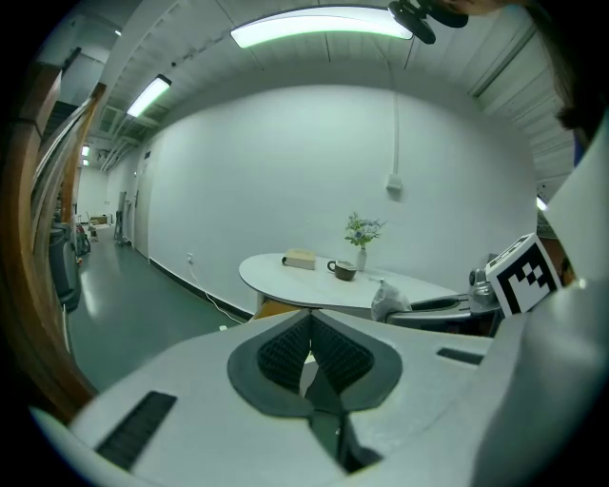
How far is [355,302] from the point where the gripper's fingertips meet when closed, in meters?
0.389

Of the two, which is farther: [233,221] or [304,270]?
[233,221]

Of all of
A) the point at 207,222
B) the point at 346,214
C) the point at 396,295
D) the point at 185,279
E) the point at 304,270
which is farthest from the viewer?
the point at 185,279

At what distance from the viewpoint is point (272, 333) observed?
71mm

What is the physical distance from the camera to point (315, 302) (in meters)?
0.406

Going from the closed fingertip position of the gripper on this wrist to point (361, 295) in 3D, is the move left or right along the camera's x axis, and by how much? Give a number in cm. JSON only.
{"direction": "right", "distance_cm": 19.3}

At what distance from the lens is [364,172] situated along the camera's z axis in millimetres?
865

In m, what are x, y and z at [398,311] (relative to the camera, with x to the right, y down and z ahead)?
(0.115, 0.088, 0.152)

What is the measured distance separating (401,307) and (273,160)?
114.8cm

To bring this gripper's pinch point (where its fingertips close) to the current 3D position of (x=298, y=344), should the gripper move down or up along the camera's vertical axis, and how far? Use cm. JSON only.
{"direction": "down", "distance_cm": 1.8}

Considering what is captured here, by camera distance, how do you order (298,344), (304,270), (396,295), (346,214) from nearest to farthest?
1. (298,344)
2. (396,295)
3. (304,270)
4. (346,214)

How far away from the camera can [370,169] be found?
85.5 cm

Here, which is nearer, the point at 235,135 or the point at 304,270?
the point at 304,270

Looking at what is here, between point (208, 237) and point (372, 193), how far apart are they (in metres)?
1.405

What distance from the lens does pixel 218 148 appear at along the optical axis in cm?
108.7

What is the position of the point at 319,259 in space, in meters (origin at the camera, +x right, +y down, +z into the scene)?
(0.078, 0.113, 0.902)

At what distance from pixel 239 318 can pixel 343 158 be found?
5.231 ft

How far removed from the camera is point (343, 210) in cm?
92.0

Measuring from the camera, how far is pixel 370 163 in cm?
84.9

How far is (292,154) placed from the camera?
0.952 m

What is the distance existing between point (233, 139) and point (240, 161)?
265 mm

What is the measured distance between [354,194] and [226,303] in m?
1.447

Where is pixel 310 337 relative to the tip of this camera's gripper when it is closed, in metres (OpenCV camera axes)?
(-0.005, 0.021, -0.011)

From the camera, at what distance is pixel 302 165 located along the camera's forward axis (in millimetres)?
947

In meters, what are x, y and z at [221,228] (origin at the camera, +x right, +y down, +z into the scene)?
(-0.747, -0.112, 1.141)

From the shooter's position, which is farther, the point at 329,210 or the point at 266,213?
the point at 266,213

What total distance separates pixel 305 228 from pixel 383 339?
936 millimetres
